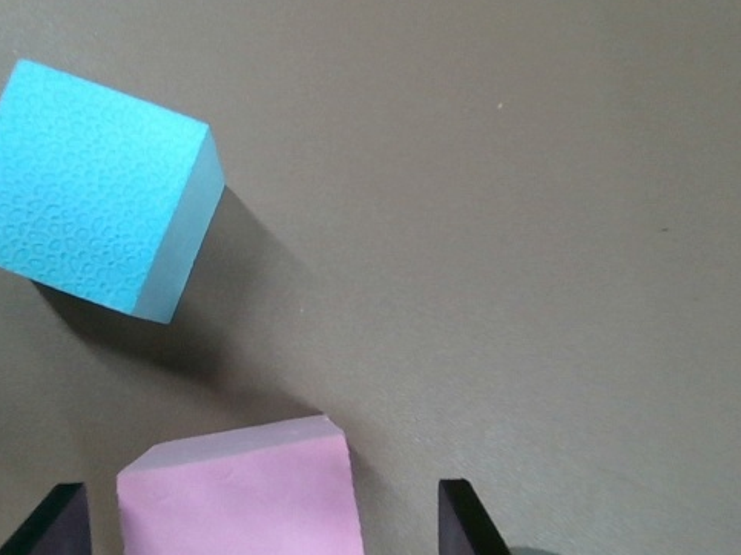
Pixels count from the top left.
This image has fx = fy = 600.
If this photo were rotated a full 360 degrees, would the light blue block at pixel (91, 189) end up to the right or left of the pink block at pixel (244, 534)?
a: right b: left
b: left

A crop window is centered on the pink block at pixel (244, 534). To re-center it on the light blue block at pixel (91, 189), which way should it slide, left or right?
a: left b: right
a: left

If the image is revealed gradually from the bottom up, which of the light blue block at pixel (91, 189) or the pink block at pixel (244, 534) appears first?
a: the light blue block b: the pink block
b: the pink block

